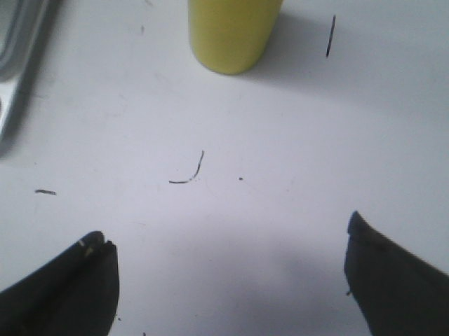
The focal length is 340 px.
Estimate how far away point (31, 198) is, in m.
0.262
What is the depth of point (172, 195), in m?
0.272
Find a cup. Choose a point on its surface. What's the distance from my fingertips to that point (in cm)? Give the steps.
Where the fingertips would meet: pixel (231, 254), depth ≈ 11.7 cm
Cup: pixel (229, 31), depth ≈ 22.4 cm
Ahead = object depth - fingertip depth = 22.4 - 11.7 = 10.7 cm
Right of the fingertips ≈ 0.2 cm
Down from the fingertips ≈ -11.5 cm
Total distance = √(ahead² + right² + down²) = √(10.7² + 0.2² + (-11.5)²) = 15.7 cm
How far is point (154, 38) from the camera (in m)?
0.292
